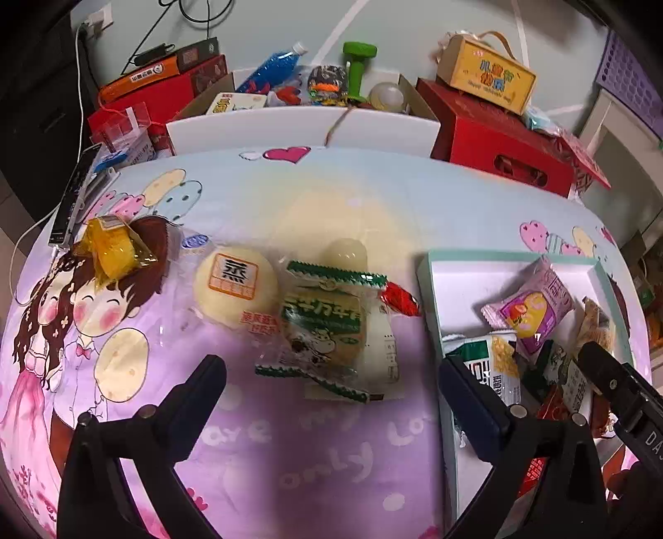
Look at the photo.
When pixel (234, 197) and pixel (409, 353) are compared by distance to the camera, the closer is pixel (409, 353).
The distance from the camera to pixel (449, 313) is 18.6 cm.
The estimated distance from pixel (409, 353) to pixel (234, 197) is 21.6 cm.
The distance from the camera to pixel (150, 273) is 18.9 cm.
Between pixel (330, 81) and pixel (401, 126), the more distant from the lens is pixel (330, 81).
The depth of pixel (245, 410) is 14.7 cm.
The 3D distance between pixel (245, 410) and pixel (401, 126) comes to 36.7 cm.
